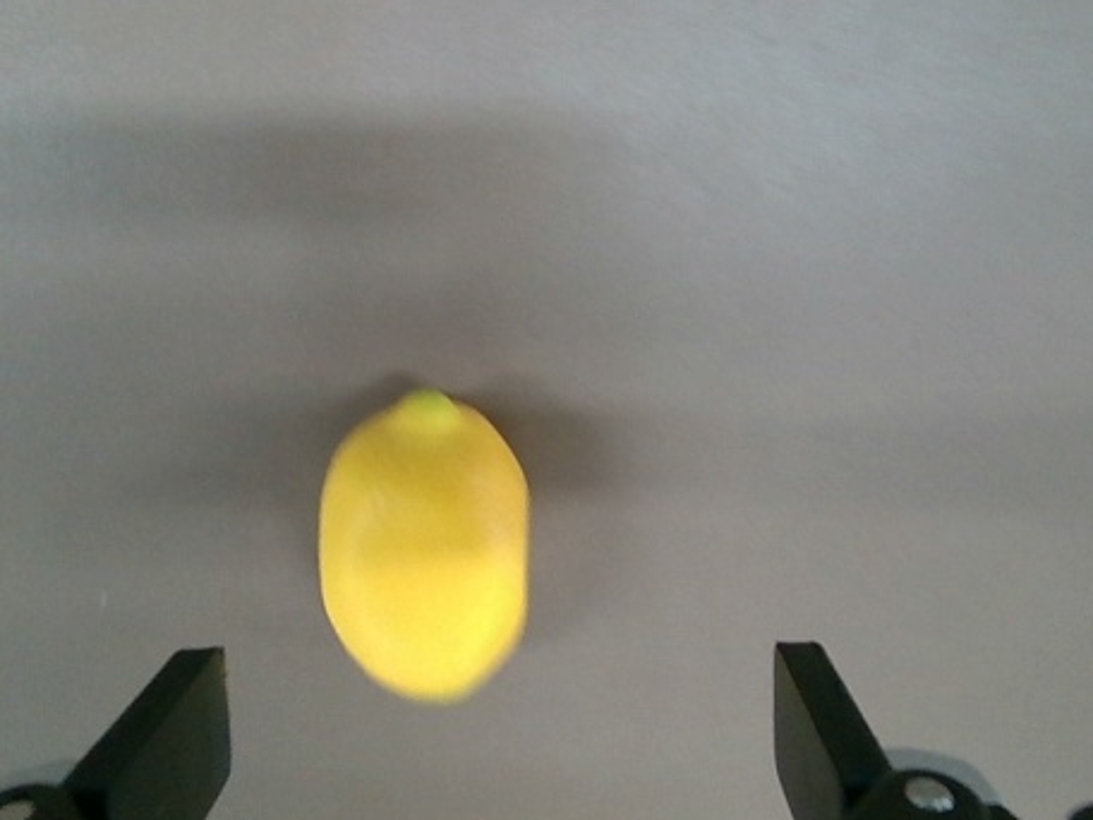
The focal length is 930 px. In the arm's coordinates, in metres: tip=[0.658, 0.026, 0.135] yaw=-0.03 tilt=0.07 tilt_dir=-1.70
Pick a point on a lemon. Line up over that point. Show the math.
Lemon: pixel (425, 492)
Where the gripper would land: (526, 431)
Offset right in the picture ≈ -0.026 m
Offset up in the picture ≈ -0.001 m
Picture right, in the arm's axes = (cos(yaw), sin(yaw)) = (cos(-0.03), sin(-0.03)) = (1.000, -0.030)
Picture up, in the arm's axes = (-sin(yaw), cos(yaw)) = (0.030, 1.000)
Move = offset right × picture right + offset up × picture up = -0.026 × (1.000, -0.030) + (-0.001) × (0.030, 1.000) = (-0.026, 0.000) m
Target = tip + move = (0.658, 0.026) + (-0.026, 0.000) = (0.632, 0.026) m
Distance to move = √((-0.026)² + 0.000²) = 0.026 m
Lined up before moving (within 0.02 m)? 0.026 ≥ 0.02, so no
